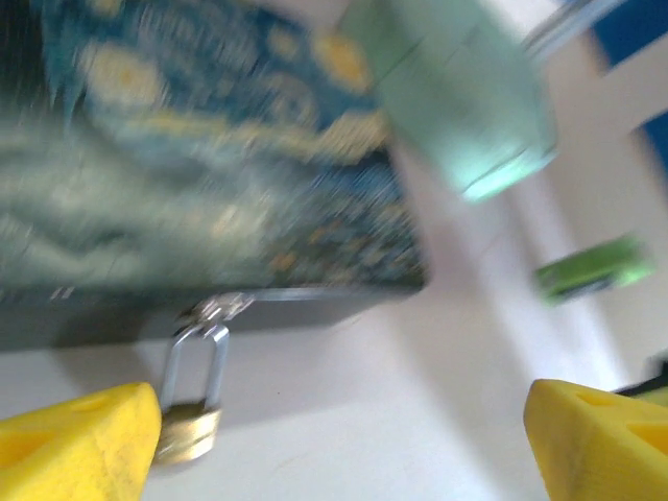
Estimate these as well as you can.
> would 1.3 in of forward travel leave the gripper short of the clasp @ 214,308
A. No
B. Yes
B.
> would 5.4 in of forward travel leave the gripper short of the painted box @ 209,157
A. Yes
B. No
B.
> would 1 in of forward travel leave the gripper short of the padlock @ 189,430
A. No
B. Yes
B.
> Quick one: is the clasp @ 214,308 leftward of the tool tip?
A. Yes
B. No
A.
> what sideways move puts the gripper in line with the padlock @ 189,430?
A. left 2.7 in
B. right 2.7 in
A.
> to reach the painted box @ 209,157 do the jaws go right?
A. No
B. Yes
A.
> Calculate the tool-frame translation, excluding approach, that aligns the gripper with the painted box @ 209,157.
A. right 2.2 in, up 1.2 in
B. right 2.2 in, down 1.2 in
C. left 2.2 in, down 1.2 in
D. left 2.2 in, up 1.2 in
D.
